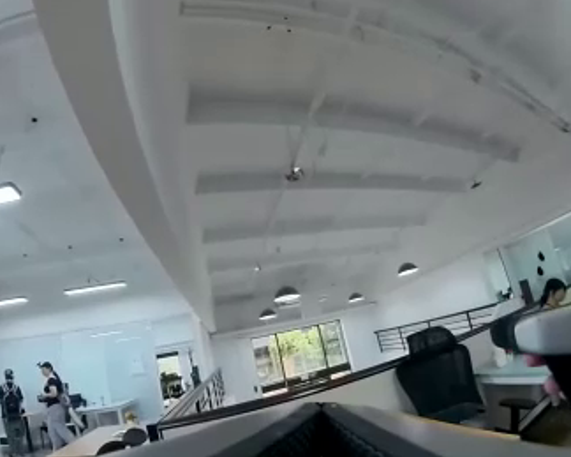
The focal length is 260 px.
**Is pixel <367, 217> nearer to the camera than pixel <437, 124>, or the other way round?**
pixel <437, 124>

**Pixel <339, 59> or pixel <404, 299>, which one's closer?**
pixel <339, 59>

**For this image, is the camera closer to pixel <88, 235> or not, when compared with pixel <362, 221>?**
Yes.

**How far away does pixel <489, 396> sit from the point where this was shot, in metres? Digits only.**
1.16

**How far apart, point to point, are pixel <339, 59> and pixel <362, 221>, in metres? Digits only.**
3.69

